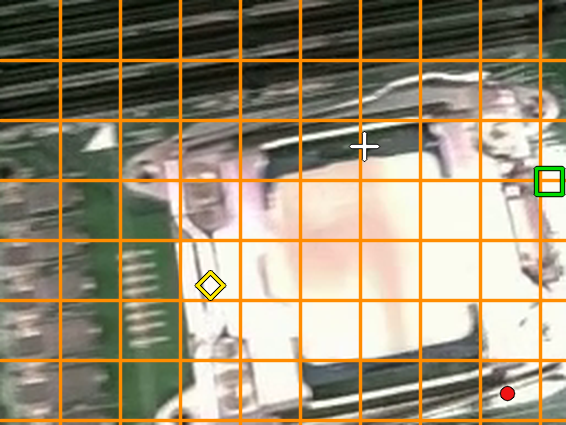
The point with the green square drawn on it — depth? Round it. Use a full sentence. The distance from the camera to the point with the green square drawn on it is 21 centimetres.
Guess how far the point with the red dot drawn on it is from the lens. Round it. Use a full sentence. Looking through the camera, the point with the red dot drawn on it is about 20 centimetres away.
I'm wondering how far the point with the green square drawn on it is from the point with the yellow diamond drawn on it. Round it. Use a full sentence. The distance from the point with the yellow diamond drawn on it to the point with the green square drawn on it is 8 centimetres.
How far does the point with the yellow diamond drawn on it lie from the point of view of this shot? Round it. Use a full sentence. The distance between the camera and the point with the yellow diamond drawn on it comes out to 20 centimetres.
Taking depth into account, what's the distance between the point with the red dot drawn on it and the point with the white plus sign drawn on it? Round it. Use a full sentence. Measured point to point, the point with the red dot drawn on it and the point with the white plus sign drawn on it are 6 centimetres apart.
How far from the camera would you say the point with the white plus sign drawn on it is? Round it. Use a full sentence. The point with the white plus sign drawn on it lies at roughly 20 centimetres from the camera.
